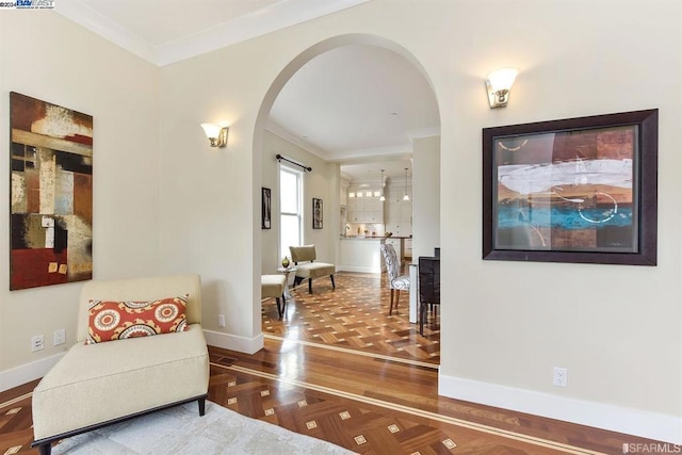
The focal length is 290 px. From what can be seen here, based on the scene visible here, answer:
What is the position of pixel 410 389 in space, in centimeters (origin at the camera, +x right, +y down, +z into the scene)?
(52, 120, 212)

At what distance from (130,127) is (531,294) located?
380 cm

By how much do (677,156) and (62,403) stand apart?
351cm

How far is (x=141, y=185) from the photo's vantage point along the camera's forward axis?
9.75 ft

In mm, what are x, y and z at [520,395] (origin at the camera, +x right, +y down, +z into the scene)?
(1165, 1092, 1858)

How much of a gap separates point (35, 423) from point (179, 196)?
6.79 ft

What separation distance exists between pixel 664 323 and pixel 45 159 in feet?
14.3

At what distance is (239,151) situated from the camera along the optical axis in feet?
8.97

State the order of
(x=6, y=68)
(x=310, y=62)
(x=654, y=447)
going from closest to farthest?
(x=654, y=447), (x=6, y=68), (x=310, y=62)

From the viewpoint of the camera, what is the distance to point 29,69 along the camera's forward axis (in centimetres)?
220

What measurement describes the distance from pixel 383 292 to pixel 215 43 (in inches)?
175

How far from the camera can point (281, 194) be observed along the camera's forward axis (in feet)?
19.5

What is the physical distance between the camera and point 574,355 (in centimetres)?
176

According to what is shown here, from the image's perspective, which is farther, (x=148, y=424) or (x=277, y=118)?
(x=277, y=118)

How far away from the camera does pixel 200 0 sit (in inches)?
93.0

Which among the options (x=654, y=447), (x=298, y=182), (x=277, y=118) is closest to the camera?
(x=654, y=447)

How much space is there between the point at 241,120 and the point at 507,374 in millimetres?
2981

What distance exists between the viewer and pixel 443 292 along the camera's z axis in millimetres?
2068

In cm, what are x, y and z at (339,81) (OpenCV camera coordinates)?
(-2, -181, 356)

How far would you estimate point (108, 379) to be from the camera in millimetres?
1567

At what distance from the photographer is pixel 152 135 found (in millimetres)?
3076

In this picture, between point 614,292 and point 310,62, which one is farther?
point 310,62
